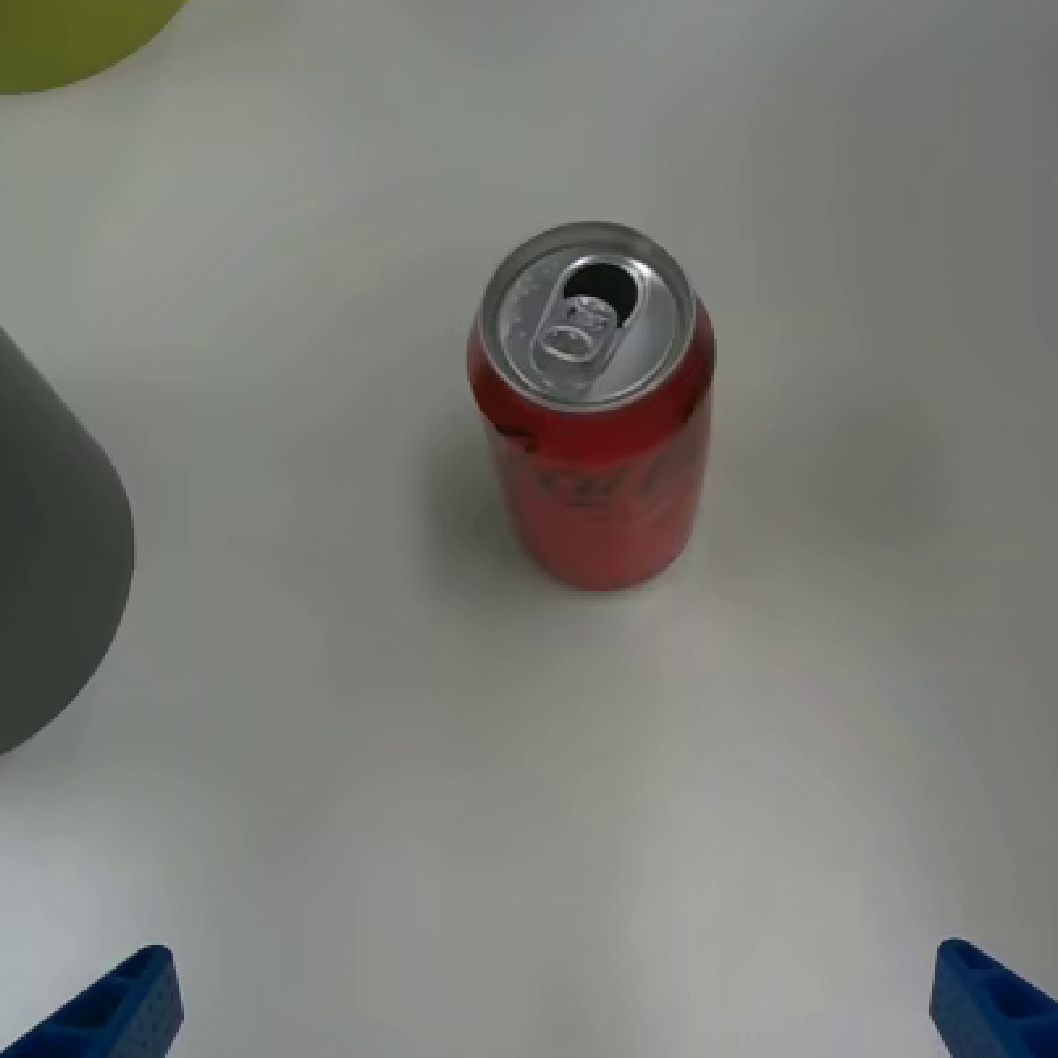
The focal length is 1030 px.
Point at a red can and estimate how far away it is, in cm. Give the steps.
Location: (592, 379)
Endpoints: (481, 406), (710, 406)
Size in the image = 710 − 481 = 229 px
Actual size ≈ 6.0 cm
Distance from the camera = focal length × actual size / size in the image = 1030 × 6.0 / 229 = 27.0 cm
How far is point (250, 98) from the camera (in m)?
0.44
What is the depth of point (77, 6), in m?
0.43
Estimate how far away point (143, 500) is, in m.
0.40
